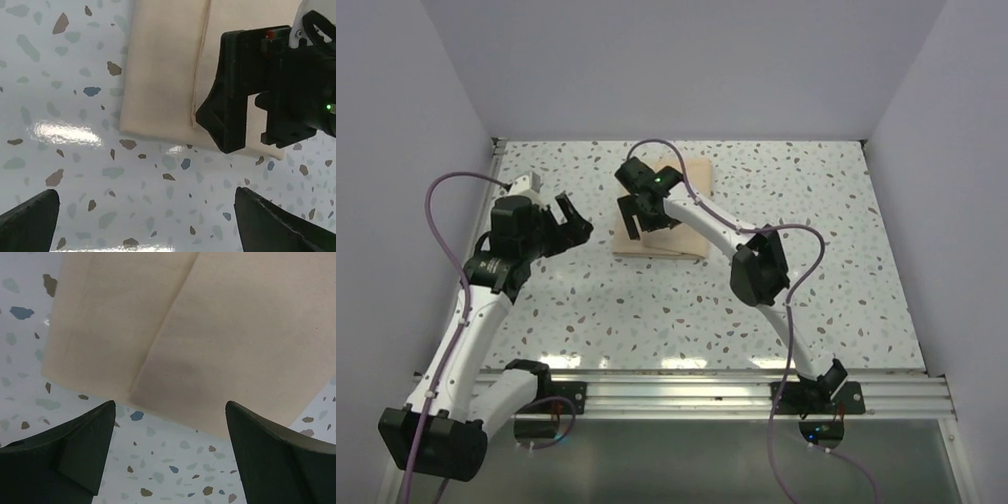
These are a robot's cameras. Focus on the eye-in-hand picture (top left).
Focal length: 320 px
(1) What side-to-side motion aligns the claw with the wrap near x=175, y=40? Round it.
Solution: 2 cm right, roughly.
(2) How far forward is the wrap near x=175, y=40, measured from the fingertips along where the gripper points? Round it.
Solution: 25 cm from the fingertips.
